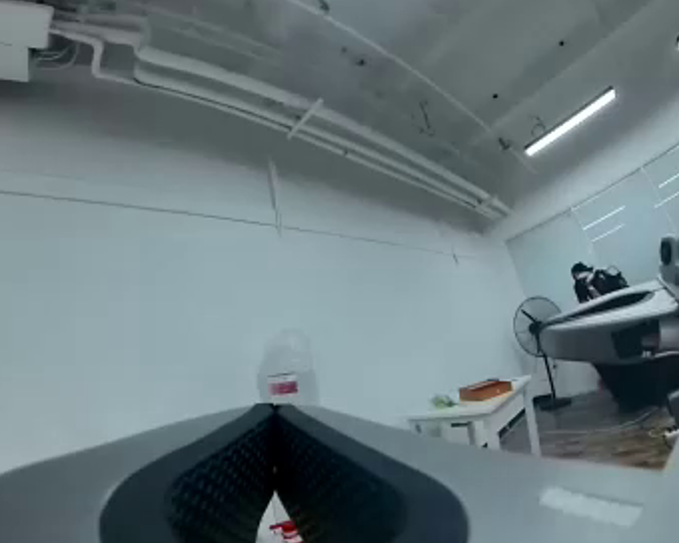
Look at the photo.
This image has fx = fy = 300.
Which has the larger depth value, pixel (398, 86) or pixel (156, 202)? Pixel (398, 86).
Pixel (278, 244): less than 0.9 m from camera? No.
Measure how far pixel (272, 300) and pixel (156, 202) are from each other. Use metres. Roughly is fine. 0.9 m.
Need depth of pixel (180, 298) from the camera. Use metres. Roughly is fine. 1.4 m.
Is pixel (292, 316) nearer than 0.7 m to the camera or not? No.
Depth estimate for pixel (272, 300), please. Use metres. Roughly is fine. 1.8 m.
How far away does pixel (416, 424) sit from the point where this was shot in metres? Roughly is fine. 1.8 m.
